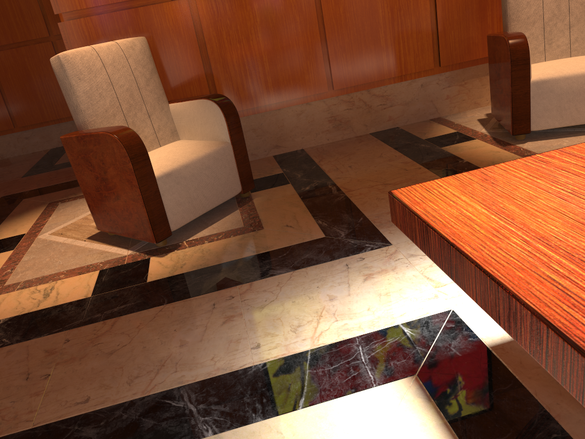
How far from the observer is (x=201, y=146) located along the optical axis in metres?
2.69

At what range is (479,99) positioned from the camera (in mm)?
3805

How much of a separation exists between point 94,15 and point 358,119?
186 cm

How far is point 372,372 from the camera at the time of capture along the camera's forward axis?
1423 millimetres

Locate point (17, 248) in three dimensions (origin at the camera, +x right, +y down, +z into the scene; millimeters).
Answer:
(-1526, 276, 2814)

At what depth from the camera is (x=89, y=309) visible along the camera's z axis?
2.04 metres

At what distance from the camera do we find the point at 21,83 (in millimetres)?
5100

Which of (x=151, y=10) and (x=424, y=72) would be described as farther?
(x=424, y=72)

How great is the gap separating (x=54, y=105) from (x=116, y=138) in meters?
3.47

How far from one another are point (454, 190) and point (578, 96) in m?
2.13

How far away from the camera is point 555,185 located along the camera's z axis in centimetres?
108

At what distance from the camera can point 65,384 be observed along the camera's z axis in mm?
1616

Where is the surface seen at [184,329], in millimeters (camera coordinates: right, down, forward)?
(-380, 459, 1786)

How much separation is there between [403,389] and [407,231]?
472mm

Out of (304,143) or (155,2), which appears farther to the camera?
(304,143)

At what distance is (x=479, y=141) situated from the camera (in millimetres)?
3107

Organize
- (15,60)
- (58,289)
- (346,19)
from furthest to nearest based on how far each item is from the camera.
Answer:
(15,60) → (346,19) → (58,289)

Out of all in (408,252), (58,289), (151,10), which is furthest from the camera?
(151,10)

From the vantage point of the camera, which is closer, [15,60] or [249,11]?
[249,11]

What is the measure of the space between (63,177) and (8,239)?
4.04ft

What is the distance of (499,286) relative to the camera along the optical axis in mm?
791

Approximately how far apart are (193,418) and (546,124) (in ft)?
8.27

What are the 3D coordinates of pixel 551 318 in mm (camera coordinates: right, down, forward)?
(356, 163, 695)
